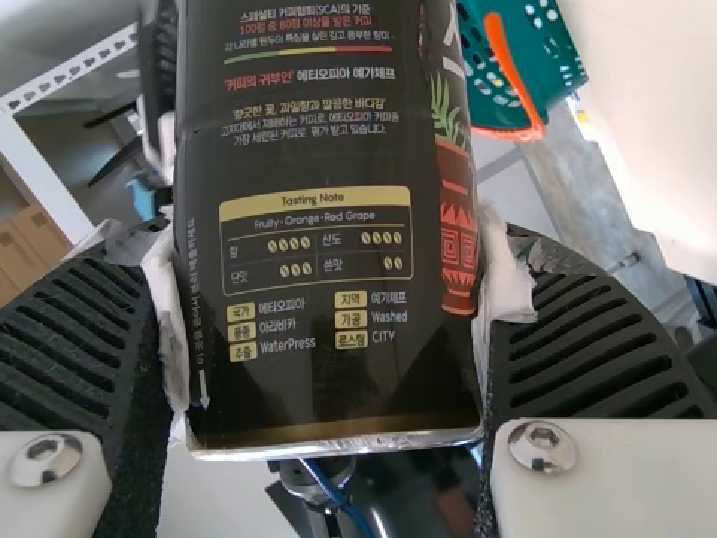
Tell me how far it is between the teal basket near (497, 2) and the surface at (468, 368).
Approximately 467 millimetres.

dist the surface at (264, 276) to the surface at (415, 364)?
Approximately 28 millimetres.

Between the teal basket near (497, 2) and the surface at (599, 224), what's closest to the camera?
The teal basket near (497, 2).

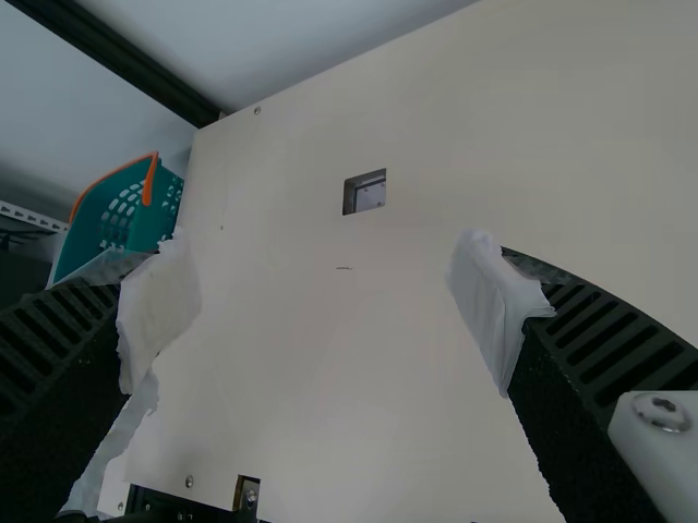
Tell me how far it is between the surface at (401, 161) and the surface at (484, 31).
Approximately 180 millimetres.

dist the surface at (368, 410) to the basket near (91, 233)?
Approximately 712 millimetres.

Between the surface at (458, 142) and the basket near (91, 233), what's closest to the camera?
The surface at (458, 142).

